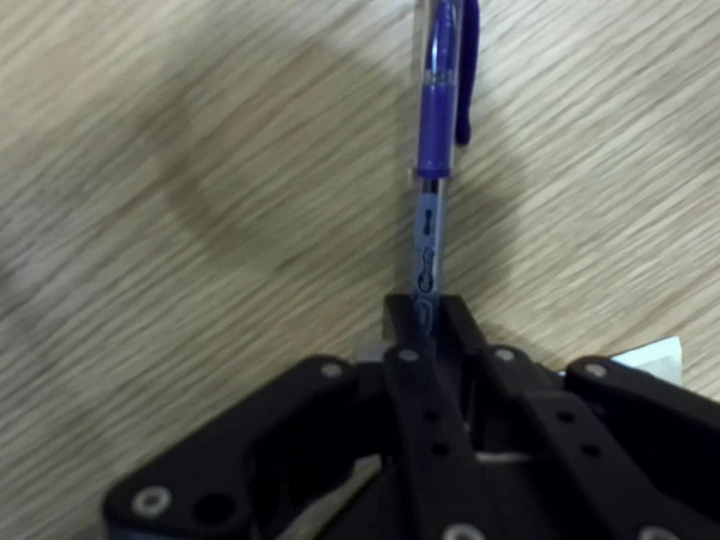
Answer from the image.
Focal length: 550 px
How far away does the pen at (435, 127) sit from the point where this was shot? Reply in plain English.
It's 14.4 centimetres away.
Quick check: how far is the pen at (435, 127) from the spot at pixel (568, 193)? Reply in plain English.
About 4.9 centimetres apart.
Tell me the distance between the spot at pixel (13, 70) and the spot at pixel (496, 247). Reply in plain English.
Around 14.0 centimetres.
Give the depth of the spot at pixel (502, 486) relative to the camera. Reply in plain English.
That's 9.1 centimetres.
